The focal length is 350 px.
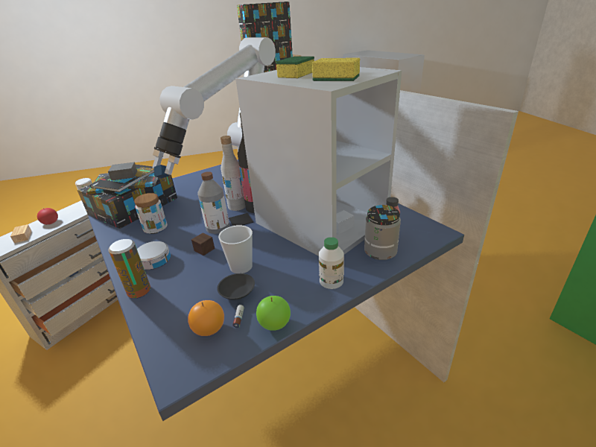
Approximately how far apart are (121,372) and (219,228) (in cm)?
90.8

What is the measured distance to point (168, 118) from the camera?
1012 mm

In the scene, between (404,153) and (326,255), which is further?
(404,153)

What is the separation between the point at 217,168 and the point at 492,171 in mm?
984

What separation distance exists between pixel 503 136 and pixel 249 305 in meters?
0.718

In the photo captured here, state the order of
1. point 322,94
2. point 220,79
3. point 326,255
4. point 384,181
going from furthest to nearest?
point 220,79 > point 384,181 > point 326,255 > point 322,94

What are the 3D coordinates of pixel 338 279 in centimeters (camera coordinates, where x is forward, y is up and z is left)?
(78.9, -12.3, -9.0)

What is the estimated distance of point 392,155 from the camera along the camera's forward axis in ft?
2.987

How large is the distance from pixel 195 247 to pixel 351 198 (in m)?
0.471

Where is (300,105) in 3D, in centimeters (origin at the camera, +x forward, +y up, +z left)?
(73.3, 24.4, -0.5)

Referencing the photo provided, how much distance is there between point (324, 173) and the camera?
76.6cm

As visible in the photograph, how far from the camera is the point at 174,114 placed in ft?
3.308

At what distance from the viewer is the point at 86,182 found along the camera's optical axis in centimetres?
160.8

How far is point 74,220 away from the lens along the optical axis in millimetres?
1565

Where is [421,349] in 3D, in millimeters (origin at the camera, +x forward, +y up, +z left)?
(1393, -493, -485)

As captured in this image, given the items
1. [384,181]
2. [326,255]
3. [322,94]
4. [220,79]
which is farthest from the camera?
[220,79]

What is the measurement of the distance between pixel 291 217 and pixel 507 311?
1.278 m

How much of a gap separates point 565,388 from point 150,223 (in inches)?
61.18

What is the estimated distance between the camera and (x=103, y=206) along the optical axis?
1.065 metres

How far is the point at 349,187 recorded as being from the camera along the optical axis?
105.4 centimetres

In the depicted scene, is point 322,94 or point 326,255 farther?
point 326,255

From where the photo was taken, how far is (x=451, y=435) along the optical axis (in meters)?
1.186
